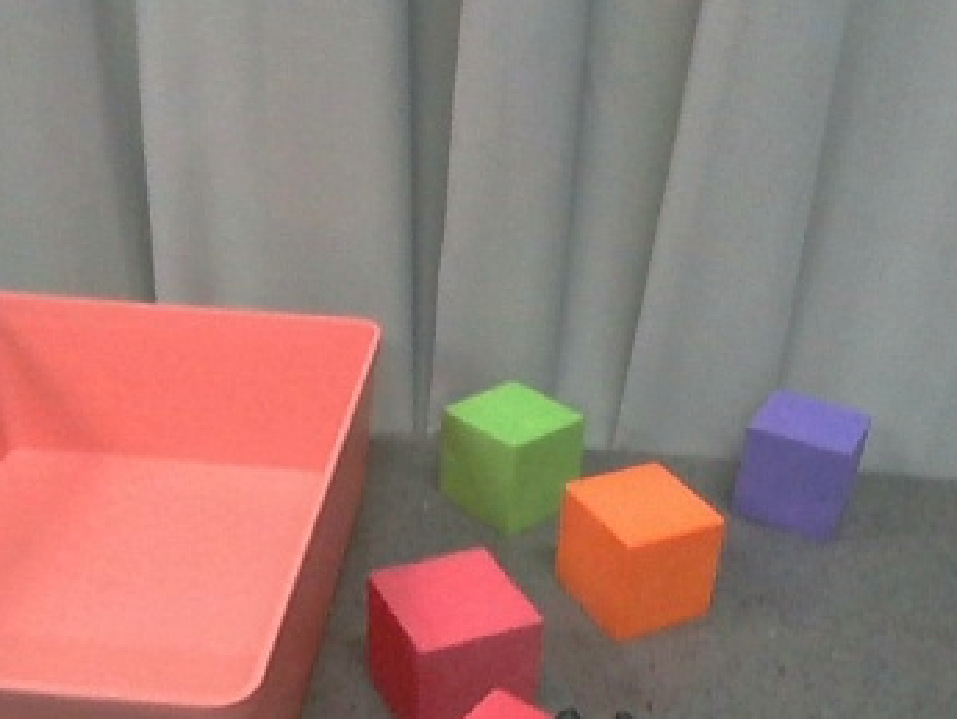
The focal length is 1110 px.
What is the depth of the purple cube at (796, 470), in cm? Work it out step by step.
Real span ≈ 7.9 cm
Edge pixels: (779, 525), (818, 400)
Span in the image = sqrt((818 - 779)^2 + (525 - 400)^2) = 131 px
Distance from the camera = focal length * real span / span in the image = 1110 * 7.9 / 131 = 66.9 cm
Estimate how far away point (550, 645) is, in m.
0.561
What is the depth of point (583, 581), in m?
0.581
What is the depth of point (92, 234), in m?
0.700
